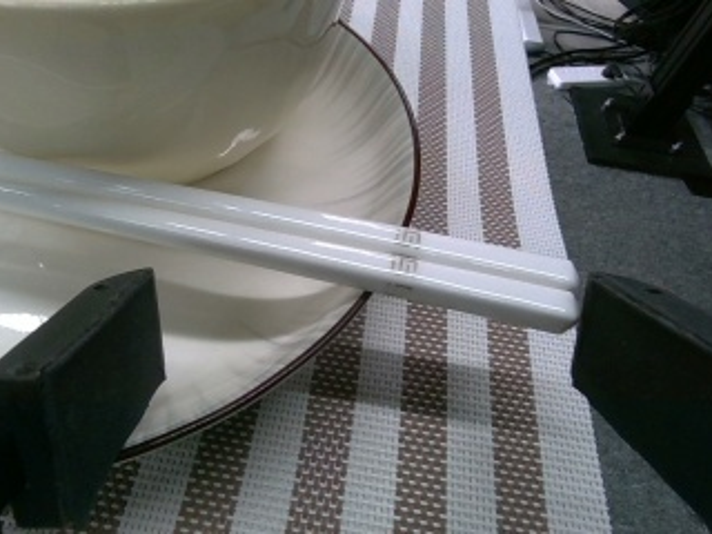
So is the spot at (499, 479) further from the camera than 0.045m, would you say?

Yes

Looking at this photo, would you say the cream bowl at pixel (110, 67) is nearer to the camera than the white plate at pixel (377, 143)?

Yes

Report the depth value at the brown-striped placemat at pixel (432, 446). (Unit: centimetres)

11.5cm

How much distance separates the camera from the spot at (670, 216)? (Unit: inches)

42.3in

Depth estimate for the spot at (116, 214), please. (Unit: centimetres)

9.4cm

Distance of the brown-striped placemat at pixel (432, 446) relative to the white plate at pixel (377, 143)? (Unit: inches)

3.3in

